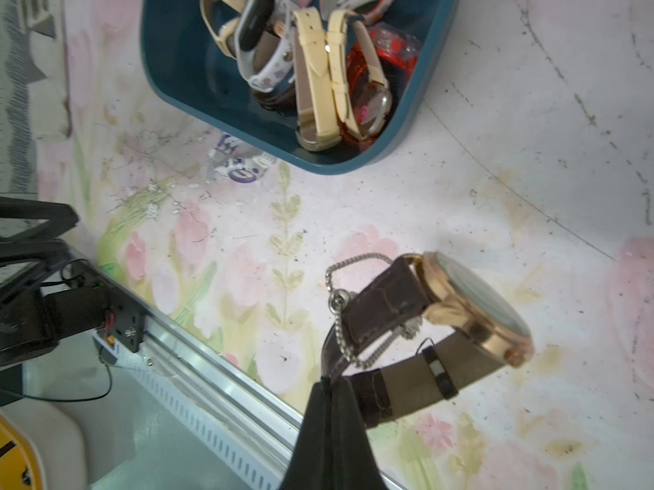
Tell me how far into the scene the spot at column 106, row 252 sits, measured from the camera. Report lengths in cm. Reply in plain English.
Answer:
In camera coordinates, the spot at column 106, row 252 has a depth of 43.0 cm.
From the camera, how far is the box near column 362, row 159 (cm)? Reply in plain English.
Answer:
Along the camera's viewing axis, the box near column 362, row 159 is 15.8 cm out.
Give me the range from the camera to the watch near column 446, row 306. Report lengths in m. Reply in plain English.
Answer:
From where the picture was taken, the watch near column 446, row 306 is about 0.077 m away.
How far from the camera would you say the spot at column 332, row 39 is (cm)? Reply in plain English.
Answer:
From the lens, the spot at column 332, row 39 is about 16.5 cm away.
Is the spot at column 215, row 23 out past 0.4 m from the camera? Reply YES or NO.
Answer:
NO
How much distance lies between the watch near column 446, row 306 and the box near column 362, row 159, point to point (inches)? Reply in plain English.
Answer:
The actual distance between the watch near column 446, row 306 and the box near column 362, row 159 is close to 4.1 in.
